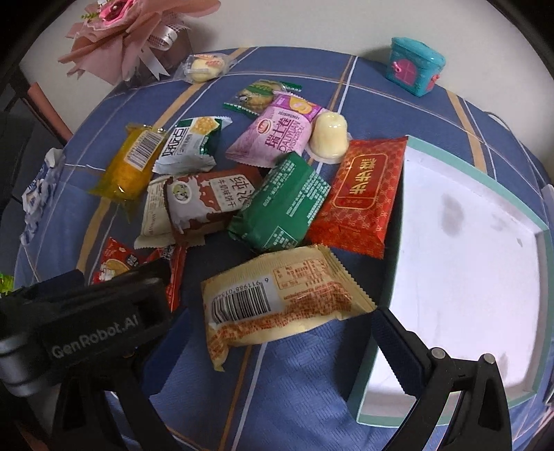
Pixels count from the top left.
Operator: If you measured from the camera, would the point at (407, 143) or the point at (398, 80) be closer?
A. the point at (407, 143) B. the point at (398, 80)
Robot: A. the point at (407, 143)
Operator: Measure the point at (374, 279) to the point at (399, 395), straight line.
A. 19.1 centimeters B. 4.8 centimeters C. 9.6 centimeters
Robot: C. 9.6 centimeters
Operator: i need the depth for the point at (239, 157)
A. 35.7 centimeters B. 16.6 centimeters C. 76.8 centimeters D. 165.4 centimeters
Robot: B. 16.6 centimeters
Operator: How far does the point at (399, 395) lie from the point of view of this shot?
A. 34.4 centimeters B. 19.5 centimeters C. 6.3 centimeters D. 11.1 centimeters
Robot: D. 11.1 centimeters
Operator: the depth at the point at (240, 197)?
A. 14.9 centimeters B. 24.6 centimeters C. 40.4 centimeters
Robot: A. 14.9 centimeters
